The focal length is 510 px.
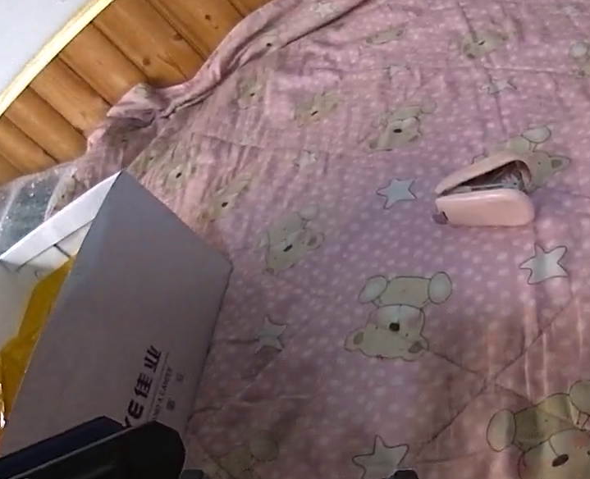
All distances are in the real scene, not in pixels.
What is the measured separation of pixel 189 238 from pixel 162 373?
10.7 centimetres

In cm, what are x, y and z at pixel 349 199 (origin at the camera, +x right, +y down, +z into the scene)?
(4.0, -3.0, 37.0)

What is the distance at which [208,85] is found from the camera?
2.313 feet

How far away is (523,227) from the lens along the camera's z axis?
0.881 ft

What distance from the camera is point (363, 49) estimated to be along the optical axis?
0.528 meters

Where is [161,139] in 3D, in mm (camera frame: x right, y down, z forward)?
(-188, -148, 702)

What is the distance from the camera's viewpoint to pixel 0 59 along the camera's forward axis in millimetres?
725

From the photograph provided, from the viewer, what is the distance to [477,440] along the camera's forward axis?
20.3 centimetres

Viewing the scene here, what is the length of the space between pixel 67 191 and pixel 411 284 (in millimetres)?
606

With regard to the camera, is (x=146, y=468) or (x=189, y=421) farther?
(x=189, y=421)

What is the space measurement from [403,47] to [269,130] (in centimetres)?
16.7

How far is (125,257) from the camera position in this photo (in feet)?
1.053

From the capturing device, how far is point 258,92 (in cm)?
59.6

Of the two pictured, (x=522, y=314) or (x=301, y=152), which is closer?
(x=522, y=314)

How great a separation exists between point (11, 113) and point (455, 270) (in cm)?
84.1

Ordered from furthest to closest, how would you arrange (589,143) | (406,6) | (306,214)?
1. (406,6)
2. (306,214)
3. (589,143)

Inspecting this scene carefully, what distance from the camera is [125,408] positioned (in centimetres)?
28.3

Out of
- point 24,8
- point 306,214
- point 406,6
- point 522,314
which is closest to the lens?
point 522,314

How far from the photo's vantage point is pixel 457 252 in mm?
283

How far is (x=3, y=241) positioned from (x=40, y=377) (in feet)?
2.320

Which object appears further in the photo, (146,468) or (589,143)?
(589,143)

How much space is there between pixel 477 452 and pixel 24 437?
0.745ft

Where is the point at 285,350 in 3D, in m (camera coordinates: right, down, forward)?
(-0.006, 0.069, 0.310)
